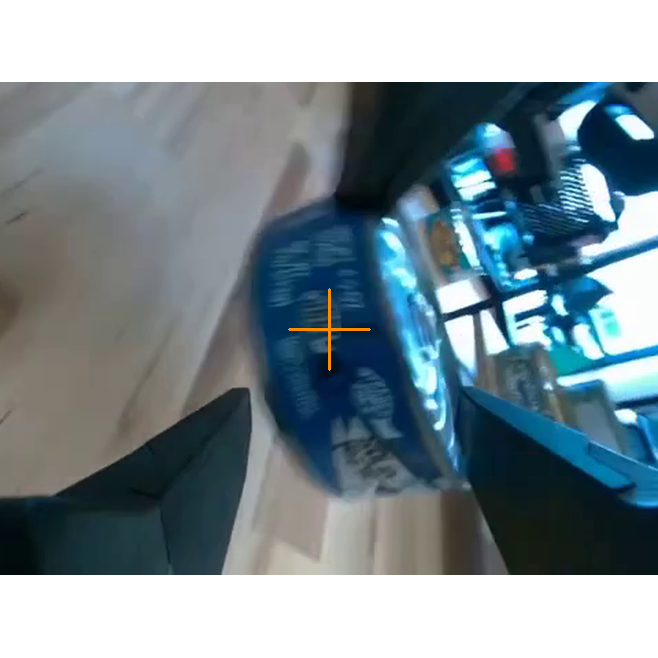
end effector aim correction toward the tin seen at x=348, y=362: left by 0.004 metres, up by 0.019 metres
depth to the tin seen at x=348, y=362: 0.089 metres
